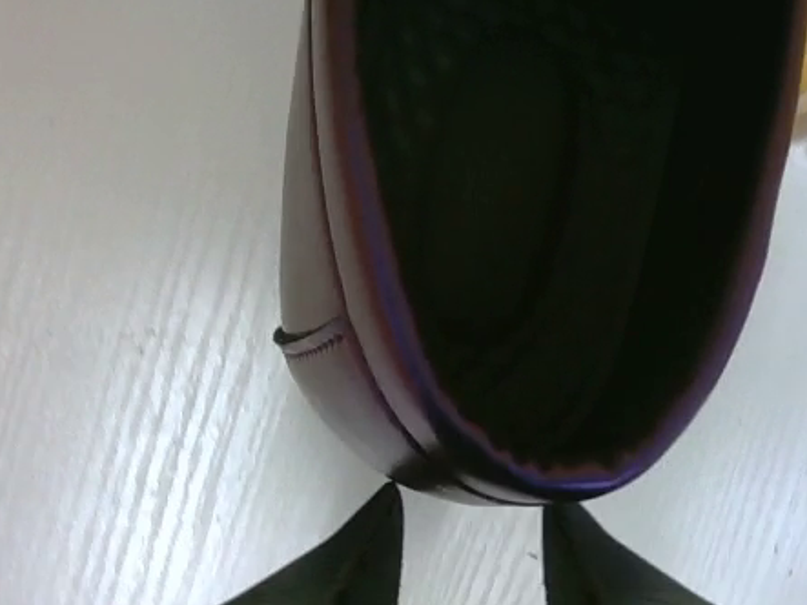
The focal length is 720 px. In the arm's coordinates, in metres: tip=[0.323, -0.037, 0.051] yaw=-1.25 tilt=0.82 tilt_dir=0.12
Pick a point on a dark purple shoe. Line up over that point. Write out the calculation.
Dark purple shoe: pixel (554, 206)
Going straight down, the gripper lands at: (435, 465)
Error right in the image ≈ 0.022 m
Error up in the image ≈ 0.062 m
Image right, in the arm's axes = (cos(yaw), sin(yaw)) = (cos(-1.25), sin(-1.25)) = (0.315, -0.949)
Image up, in the arm's axes = (-sin(yaw), cos(yaw)) = (0.949, 0.315)
Move = error right * image right + error up * image up = 0.022 * (0.315, -0.949) + 0.062 * (0.949, 0.315) = (0.066, -0.001) m
New position = tip + move = (0.323, -0.037) + (0.066, -0.001) = (0.389, -0.038) m
Distance to move = sqrt(0.066^2 + (-0.001)^2) = 0.066 m
Lined up to begin with (within 0.02 m)? 0.066 >= 0.02, so no
